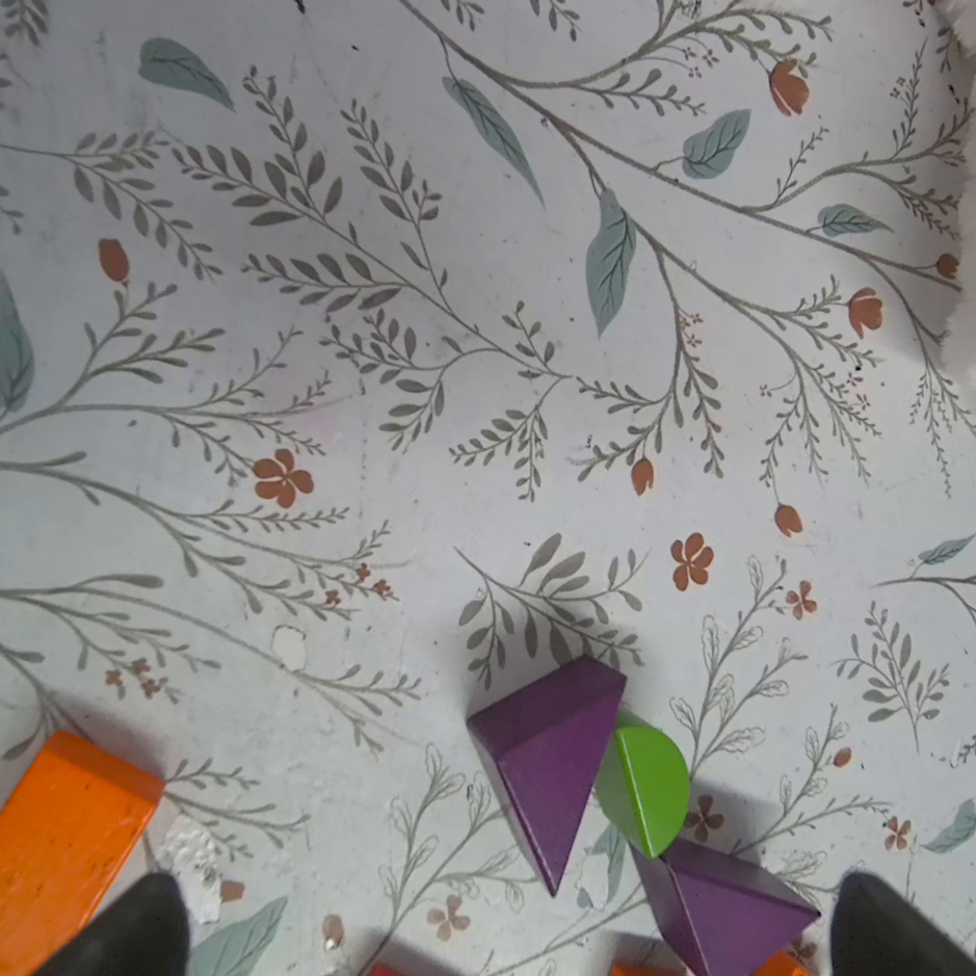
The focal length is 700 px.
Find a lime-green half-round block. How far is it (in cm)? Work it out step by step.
Location: (640, 782)
Opposite edges: (624, 839), (665, 734)
Span in pixels = √((665 - 624)² + (839 - 734)²) = 113 px
Actual span ≈ 3.2 cm
Depth = focal length × actual span / span in pixels = 700 × 3.2 / 113 = 19.8 cm
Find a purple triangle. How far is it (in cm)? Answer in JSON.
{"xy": [543, 734], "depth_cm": 18.4}
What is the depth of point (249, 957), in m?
0.08
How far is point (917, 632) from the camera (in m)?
0.25
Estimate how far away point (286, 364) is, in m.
0.18
